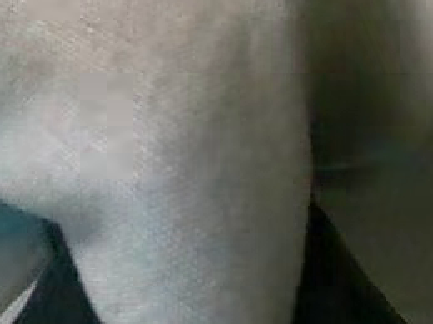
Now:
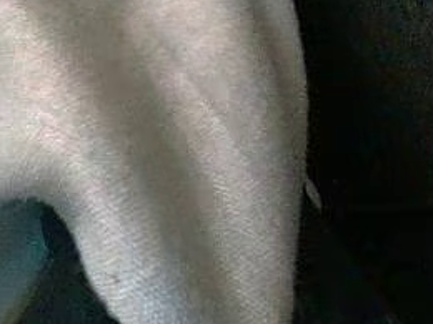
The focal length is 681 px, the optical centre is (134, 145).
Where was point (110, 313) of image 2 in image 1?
moved
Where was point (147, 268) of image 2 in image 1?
moved
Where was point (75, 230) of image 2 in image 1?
moved
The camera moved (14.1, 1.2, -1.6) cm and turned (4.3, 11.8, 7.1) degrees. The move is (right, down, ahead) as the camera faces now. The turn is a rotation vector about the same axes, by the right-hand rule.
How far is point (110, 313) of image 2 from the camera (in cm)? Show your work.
Match in image 1: it moved, so can't triangulate
Depth ~ 5.9 cm
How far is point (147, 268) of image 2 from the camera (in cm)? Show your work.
Match in image 1: it moved, so can't triangulate
Depth ~ 5.8 cm
